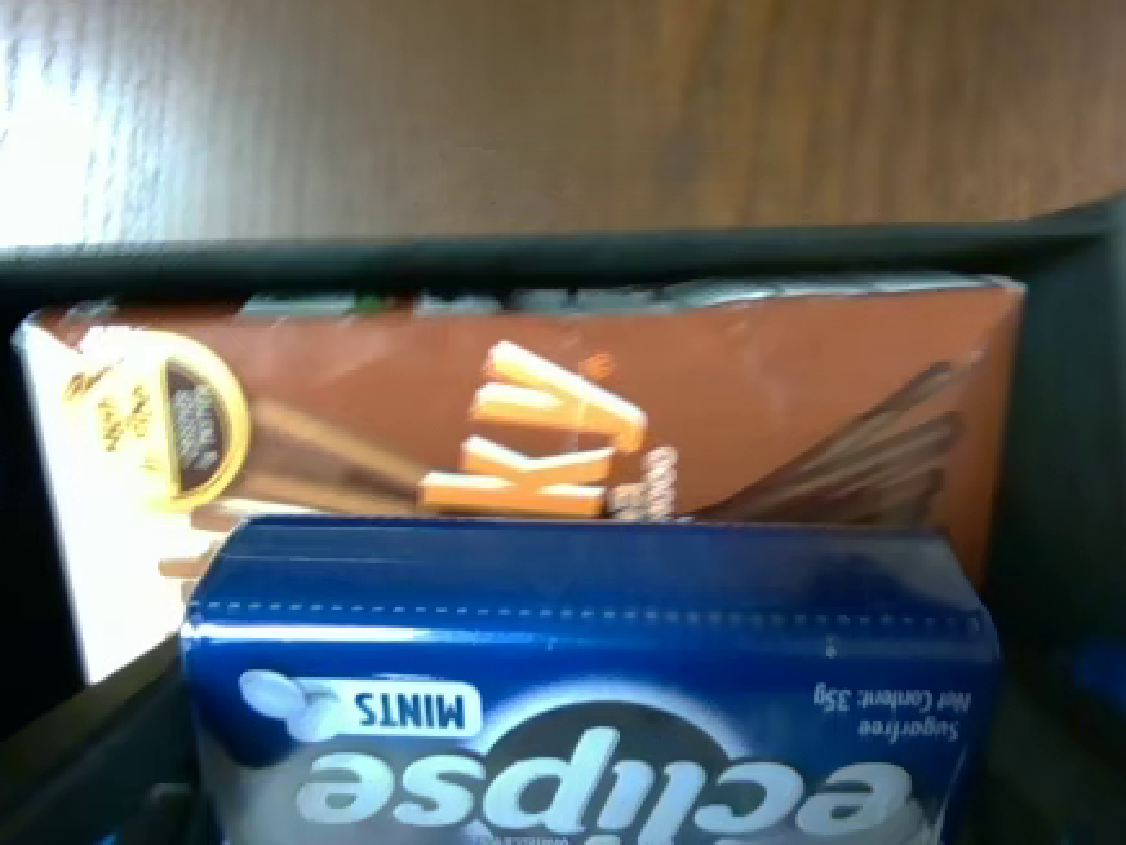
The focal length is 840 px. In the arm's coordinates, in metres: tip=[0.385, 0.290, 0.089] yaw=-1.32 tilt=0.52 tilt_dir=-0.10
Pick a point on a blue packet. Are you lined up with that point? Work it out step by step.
Blue packet: at (479, 680)
Going straight down, the gripper lands at: (569, 683)
Offset right in the picture ≈ -0.012 m
Offset up in the picture ≈ 0.006 m
Picture right, in the arm's axes = (cos(yaw), sin(yaw)) = (cos(-1.32), sin(-1.32)) = (0.248, -0.969)
Picture up, in the arm's axes = (-sin(yaw), cos(yaw)) = (0.969, 0.248)
Move = offset right × picture right + offset up × picture up = -0.012 × (0.248, -0.969) + 0.006 × (0.969, 0.248) = (0.003, 0.013) m
Target = tip + move = (0.385, 0.290) + (0.003, 0.013) = (0.388, 0.303) m
Distance to move = √(0.003² + 0.013²) = 0.013 m
Lined up (within 0.02 m)? 0.013 < 0.02, so yes
